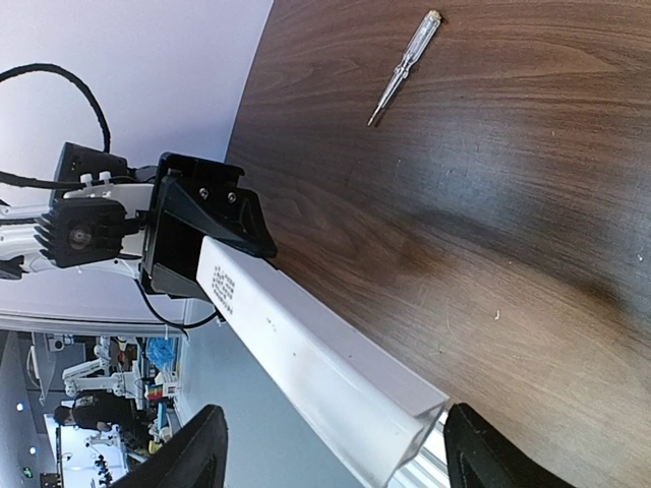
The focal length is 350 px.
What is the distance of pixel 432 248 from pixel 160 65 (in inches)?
23.92

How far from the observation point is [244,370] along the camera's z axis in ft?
1.627

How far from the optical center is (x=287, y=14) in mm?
522

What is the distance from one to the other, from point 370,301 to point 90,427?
3.752m

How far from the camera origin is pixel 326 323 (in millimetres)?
121

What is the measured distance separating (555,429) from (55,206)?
1.051 ft

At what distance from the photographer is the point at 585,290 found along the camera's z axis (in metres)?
0.168

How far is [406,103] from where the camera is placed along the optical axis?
11.67 inches

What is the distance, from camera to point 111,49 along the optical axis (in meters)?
0.487

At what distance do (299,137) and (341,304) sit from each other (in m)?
0.225

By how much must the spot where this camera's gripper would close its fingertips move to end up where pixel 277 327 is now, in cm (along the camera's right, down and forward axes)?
(-2.1, -2.3, 2.9)

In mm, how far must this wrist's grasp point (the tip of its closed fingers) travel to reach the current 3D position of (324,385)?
13

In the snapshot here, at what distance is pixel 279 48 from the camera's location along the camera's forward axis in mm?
525

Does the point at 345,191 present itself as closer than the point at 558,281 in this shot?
No

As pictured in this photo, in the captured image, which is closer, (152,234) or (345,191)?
(152,234)

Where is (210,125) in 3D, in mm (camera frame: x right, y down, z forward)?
(-244, -236, 644)

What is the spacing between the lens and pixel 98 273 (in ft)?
2.021

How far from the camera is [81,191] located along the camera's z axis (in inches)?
6.62

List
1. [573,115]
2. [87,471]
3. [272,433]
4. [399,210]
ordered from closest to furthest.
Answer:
[573,115]
[399,210]
[272,433]
[87,471]

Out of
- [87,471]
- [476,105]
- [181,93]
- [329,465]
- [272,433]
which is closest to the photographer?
[476,105]

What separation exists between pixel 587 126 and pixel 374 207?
0.197m

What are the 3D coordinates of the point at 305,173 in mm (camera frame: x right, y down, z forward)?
(-31, -84, 416)

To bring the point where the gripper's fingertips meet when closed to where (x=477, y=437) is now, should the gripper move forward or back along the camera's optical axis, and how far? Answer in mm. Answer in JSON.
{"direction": "back", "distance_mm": 22}

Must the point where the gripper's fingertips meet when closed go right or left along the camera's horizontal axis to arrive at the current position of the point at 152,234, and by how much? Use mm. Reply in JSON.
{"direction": "left", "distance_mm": 119}

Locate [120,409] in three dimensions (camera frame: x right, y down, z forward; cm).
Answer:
(-210.4, 167.5, 273.7)

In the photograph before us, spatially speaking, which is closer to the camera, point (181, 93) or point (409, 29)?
point (409, 29)

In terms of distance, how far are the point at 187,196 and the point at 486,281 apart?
0.202m
